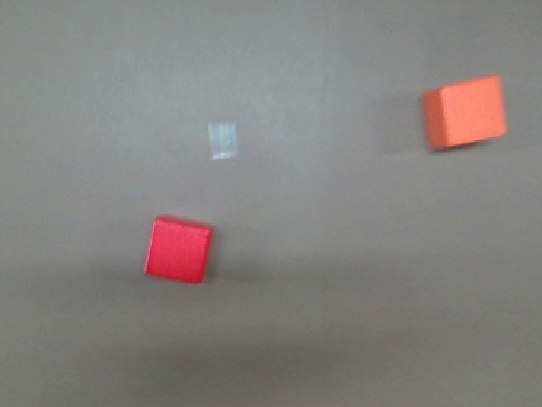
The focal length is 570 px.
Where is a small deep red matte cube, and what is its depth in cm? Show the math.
Position in the image: (178, 244)
Opposite edges: (149, 243), (207, 255)
Span in pixels = sqrt((207 - 149)^2 + (255 - 243)^2) = 59 px
Real span: about 5.0 cm
Depth = focal length * real span / span in pixels = 570 * 5.0 / 59 = 48.3 cm
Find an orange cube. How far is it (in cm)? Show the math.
Position in the image: (464, 111)
Opposite edges: (426, 120), (503, 105)
Span in pixels = sqrt((503 - 426)^2 + (120 - 105)^2) = 78 px
Real span: about 6.4 cm
Depth = focal length * real span / span in pixels = 570 * 6.4 / 78 = 46.8 cm
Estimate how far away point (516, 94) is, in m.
0.517
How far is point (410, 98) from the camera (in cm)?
51.3
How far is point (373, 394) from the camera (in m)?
0.558
